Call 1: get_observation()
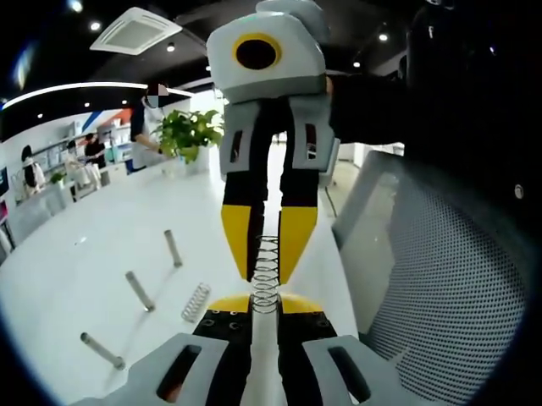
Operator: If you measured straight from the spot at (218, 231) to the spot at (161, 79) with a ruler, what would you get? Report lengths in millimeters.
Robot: About 5010 millimeters
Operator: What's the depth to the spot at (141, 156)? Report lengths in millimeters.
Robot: About 1172 millimeters
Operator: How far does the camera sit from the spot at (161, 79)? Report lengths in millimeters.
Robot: About 3009 millimeters
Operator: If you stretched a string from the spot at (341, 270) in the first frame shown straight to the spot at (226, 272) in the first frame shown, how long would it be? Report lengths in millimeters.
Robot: About 158 millimeters
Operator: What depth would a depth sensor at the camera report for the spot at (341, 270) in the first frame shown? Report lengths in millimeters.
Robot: About 225 millimeters
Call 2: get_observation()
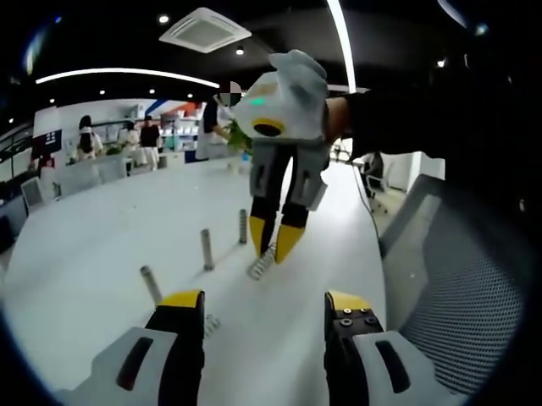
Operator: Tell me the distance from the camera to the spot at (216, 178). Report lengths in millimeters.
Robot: About 790 millimeters
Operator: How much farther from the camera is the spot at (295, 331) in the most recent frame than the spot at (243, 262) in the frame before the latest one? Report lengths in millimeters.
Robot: 42 millimeters
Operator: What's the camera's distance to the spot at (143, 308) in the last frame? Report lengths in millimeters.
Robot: About 143 millimeters
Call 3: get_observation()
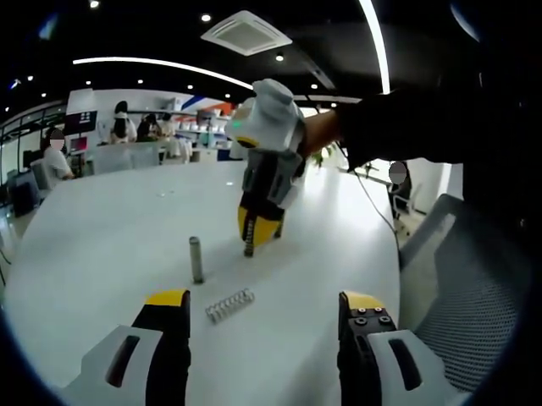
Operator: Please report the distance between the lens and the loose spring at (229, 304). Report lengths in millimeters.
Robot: About 165 millimeters
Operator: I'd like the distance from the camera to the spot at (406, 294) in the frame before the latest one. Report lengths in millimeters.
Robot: About 169 millimeters
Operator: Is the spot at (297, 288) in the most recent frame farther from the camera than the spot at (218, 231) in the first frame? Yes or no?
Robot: No
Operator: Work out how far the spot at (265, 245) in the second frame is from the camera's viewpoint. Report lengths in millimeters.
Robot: About 198 millimeters
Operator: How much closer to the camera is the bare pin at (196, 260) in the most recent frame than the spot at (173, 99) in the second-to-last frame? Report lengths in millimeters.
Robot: 3649 millimeters
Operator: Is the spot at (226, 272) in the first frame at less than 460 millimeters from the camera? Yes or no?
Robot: Yes
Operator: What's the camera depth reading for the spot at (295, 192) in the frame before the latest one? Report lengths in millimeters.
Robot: About 175 millimeters
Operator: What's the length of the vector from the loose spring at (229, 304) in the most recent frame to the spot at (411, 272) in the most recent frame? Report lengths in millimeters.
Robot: About 308 millimeters
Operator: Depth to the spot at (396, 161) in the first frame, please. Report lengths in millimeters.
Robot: About 216 millimeters
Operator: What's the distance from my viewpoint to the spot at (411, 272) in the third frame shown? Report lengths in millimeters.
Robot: About 236 millimeters
